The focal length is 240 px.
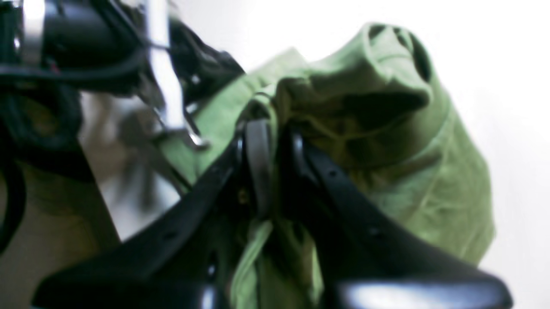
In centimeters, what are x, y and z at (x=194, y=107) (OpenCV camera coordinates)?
(-7.0, -4.0, 20.1)

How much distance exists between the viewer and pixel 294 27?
0.25 meters

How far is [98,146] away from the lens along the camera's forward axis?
8.19 inches

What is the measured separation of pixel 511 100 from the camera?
0.808ft

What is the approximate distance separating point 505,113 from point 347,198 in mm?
284

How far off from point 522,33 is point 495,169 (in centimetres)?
19.0

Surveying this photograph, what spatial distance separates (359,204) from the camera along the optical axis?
0.07 metres

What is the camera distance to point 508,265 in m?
0.20

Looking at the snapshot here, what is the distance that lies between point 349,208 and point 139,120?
215 millimetres

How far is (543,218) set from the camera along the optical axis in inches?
8.49

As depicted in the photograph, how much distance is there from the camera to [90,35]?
12.3cm

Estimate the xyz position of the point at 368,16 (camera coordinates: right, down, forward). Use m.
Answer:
(0.104, -0.156, 0.263)

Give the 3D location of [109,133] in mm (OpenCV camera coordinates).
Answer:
(-150, -19, 212)

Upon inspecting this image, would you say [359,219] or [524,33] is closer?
[359,219]

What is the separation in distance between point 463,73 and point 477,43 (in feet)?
0.16

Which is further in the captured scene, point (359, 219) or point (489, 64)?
point (489, 64)

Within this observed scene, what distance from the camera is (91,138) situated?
0.21 m

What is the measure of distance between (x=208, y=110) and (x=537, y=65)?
36.7 centimetres

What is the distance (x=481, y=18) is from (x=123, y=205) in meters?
0.44

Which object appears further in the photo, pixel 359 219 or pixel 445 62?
pixel 445 62

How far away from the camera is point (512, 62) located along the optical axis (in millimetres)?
261
